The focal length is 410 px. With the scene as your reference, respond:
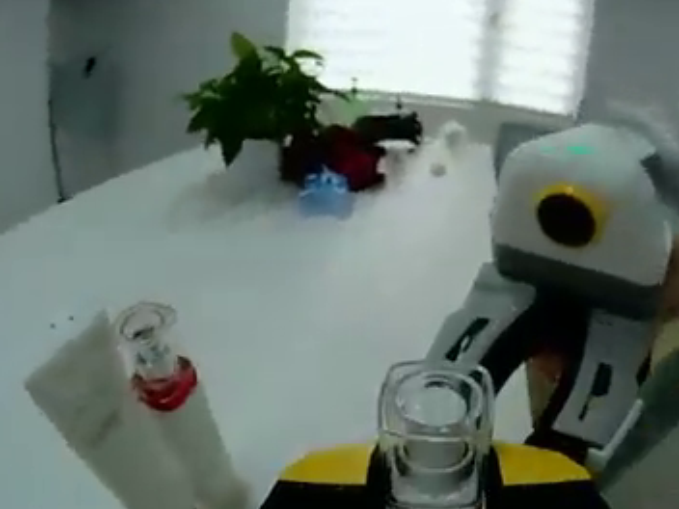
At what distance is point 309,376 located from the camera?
1.318ft

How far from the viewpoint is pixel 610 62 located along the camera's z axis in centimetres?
162.0

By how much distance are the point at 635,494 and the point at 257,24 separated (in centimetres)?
255.6

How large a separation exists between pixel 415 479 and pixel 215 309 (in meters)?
0.457

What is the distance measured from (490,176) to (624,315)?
1096 millimetres

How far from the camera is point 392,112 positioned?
1.517 m

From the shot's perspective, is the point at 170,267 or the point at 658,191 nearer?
the point at 658,191

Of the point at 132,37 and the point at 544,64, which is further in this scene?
the point at 132,37

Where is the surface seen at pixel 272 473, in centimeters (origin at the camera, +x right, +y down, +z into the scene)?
(-6.1, 17.4, 29.6)

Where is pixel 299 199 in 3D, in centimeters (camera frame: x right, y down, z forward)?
(-9.0, -12.2, 91.0)

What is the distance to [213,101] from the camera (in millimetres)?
907

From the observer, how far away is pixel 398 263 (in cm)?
62.9

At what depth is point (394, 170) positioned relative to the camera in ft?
3.790

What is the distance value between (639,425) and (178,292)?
56.1 centimetres

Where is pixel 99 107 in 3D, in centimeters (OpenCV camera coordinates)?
(-185.6, -108.6, 254.0)

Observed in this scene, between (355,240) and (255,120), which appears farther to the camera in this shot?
(255,120)

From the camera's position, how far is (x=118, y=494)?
17.3 centimetres

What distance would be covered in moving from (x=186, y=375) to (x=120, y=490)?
0.267ft

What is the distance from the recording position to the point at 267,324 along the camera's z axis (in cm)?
48.7

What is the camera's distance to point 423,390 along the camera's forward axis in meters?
0.107

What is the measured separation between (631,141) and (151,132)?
9.566 feet

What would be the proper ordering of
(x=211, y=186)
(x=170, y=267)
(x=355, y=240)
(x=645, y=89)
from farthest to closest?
1. (x=645, y=89)
2. (x=211, y=186)
3. (x=355, y=240)
4. (x=170, y=267)

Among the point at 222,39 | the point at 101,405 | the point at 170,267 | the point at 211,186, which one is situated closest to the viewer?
the point at 101,405
